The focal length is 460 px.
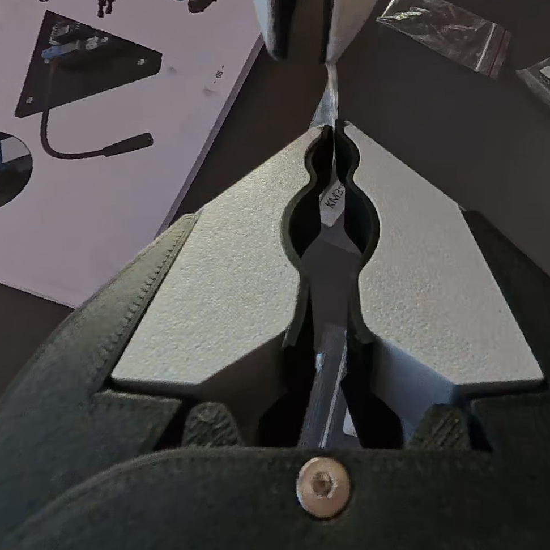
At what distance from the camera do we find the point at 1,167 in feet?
0.61

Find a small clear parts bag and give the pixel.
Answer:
[331, 96]

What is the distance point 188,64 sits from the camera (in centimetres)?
19.6

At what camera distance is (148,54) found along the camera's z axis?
0.20 meters

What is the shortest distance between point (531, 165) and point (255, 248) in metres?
0.17

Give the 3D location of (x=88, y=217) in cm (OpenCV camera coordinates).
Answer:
(-6.9, -2.5, 18.3)

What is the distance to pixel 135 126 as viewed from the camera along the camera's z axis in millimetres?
192

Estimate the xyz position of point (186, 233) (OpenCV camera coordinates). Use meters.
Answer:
(-0.017, -0.010, 0.095)

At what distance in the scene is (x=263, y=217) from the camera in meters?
0.10

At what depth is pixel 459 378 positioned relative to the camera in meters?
0.07

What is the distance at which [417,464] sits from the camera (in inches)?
2.23

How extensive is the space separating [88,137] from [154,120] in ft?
0.09

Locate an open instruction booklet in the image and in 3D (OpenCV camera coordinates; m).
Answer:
(29, 8), at (-0.110, -0.121, 0.198)

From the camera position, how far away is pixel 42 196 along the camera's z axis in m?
0.18
